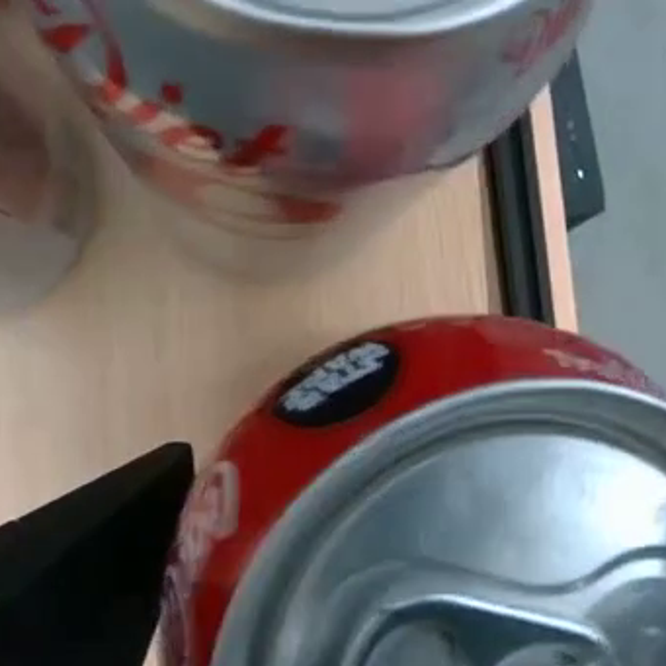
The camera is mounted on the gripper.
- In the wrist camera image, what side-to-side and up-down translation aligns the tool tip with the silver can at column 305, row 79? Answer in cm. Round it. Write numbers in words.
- Left by two centimetres and up by six centimetres
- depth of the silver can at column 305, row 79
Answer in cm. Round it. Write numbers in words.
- Six centimetres
